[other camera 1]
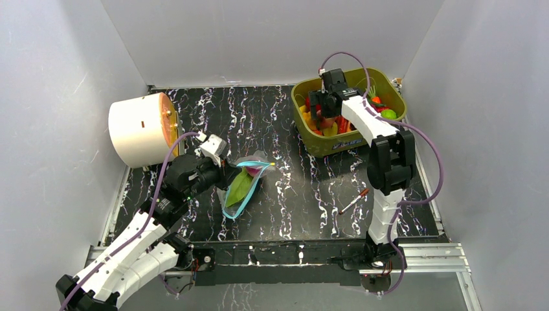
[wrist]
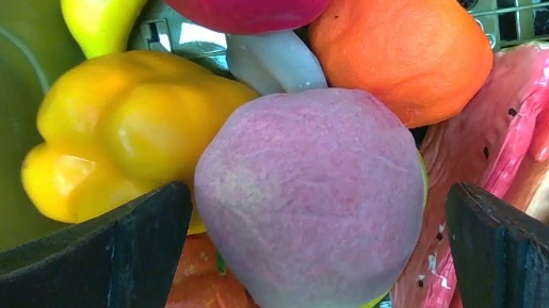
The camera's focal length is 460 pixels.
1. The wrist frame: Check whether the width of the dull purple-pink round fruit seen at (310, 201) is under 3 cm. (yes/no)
no
